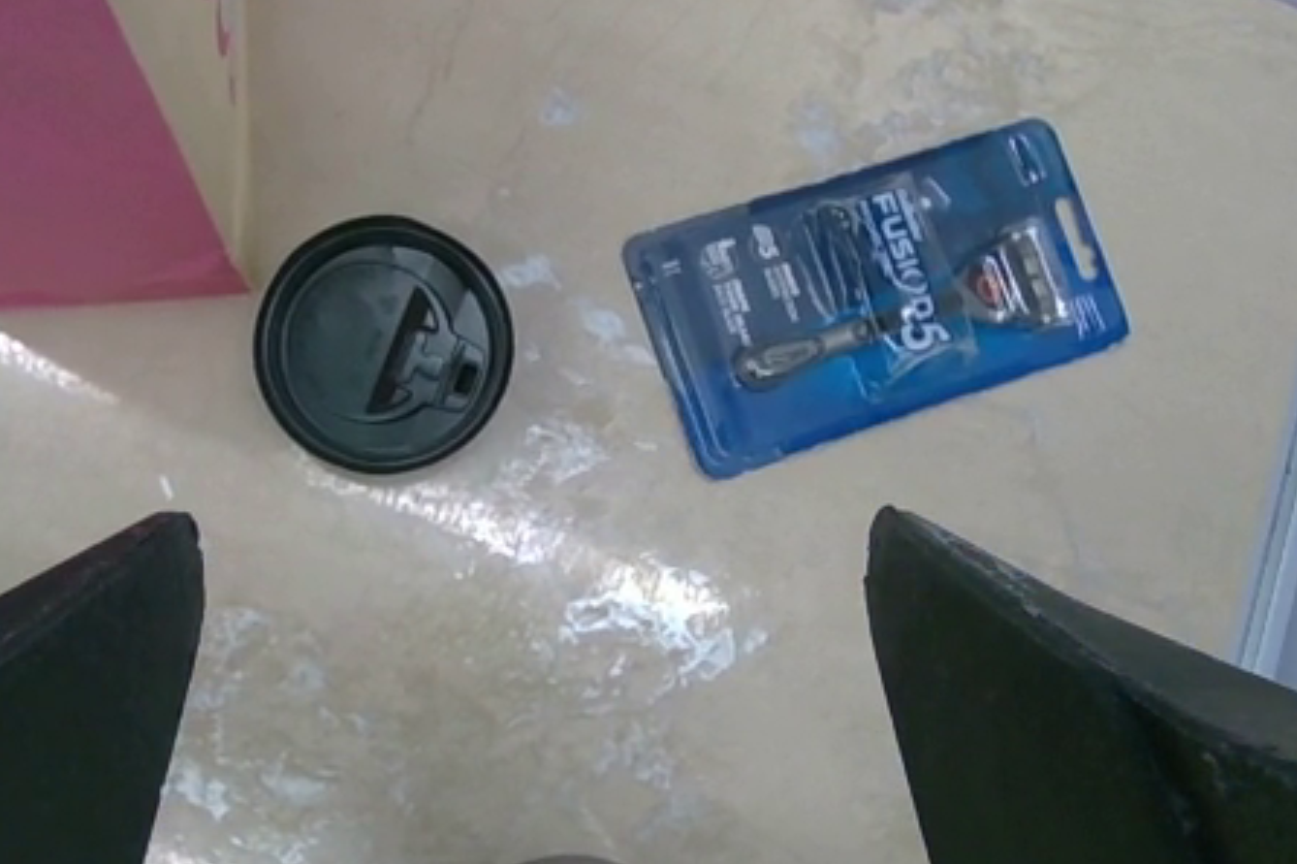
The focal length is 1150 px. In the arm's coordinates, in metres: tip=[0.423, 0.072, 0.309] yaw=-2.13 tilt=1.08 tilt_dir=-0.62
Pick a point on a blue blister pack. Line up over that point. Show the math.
Blue blister pack: at (821, 309)
Going straight down, the gripper lands at: (453, 601)
Gap right in the picture ≈ 0.148 m
Gap up in the picture ≈ 0.116 m
Picture right, in the arm's axes = (cos(yaw), sin(yaw)) = (cos(-2.13), sin(-2.13)) = (-0.531, -0.848)
Picture up, in the arm's axes = (-sin(yaw), cos(yaw)) = (0.848, -0.531)
Move = gap right × picture right + gap up × picture up = 0.148 × (-0.531, -0.848) + 0.116 × (0.848, -0.531) = (0.020, -0.187) m
Goal = tip + move = (0.423, 0.072) + (0.020, -0.187) = (0.443, -0.115) m
Distance to move = √(0.020² + (-0.187)²) = 0.188 m
Lined up before moving (within 0.02 m)? 0.188 ≥ 0.02, so no
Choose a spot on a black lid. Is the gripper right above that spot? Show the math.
Black lid: at (388, 324)
Going straight down, the gripper lands at: (453, 601)
Gap right in the picture ≈ -0.026 m
Gap up in the picture ≈ 0.100 m
Picture right, in the arm's axes = (cos(yaw), sin(yaw)) = (cos(-2.13), sin(-2.13)) = (-0.531, -0.848)
Picture up, in the arm's axes = (-sin(yaw), cos(yaw)) = (0.848, -0.531)
Move = gap right × picture right + gap up × picture up = -0.026 × (-0.531, -0.848) + 0.100 × (0.848, -0.531) = (0.099, -0.031) m
Goal = tip + move = (0.423, 0.072) + (0.099, -0.031) = (0.522, 0.041) m
Distance to move = √(0.099² + (-0.031)²) = 0.104 m
Lined up (within 0.02 m)? 0.104 ≥ 0.02, so no
